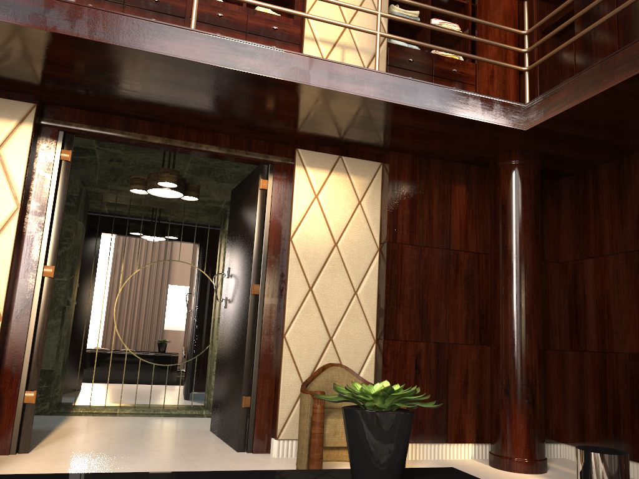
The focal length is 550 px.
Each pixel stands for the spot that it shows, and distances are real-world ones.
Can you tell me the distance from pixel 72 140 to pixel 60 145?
75 mm

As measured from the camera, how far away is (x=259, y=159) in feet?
11.7

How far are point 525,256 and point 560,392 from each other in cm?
108

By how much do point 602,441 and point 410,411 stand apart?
112 inches

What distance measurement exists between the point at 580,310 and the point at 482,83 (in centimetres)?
177

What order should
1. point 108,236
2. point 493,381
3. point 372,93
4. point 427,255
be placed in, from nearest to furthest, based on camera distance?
1. point 372,93
2. point 493,381
3. point 427,255
4. point 108,236

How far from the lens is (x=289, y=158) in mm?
3596

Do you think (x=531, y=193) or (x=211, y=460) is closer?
(x=211, y=460)

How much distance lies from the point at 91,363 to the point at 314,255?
2.46 meters

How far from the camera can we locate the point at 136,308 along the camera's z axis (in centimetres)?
486

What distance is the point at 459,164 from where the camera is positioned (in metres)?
3.77

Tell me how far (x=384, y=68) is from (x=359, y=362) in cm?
199

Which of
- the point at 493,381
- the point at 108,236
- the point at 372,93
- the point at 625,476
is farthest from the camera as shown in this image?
the point at 108,236

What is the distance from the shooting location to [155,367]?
4830 millimetres

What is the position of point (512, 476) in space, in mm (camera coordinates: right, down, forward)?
(1067, 1309, 3059)

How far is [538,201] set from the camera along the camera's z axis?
137 inches

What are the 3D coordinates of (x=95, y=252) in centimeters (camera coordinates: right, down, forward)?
(-195, 11, 482)

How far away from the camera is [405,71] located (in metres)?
3.93

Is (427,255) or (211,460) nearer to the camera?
(211,460)

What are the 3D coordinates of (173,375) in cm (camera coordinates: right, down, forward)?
(-128, 120, 487)

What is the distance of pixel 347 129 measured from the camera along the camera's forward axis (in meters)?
3.31

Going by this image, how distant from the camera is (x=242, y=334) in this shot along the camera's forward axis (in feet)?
11.4

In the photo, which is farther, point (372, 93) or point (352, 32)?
point (352, 32)
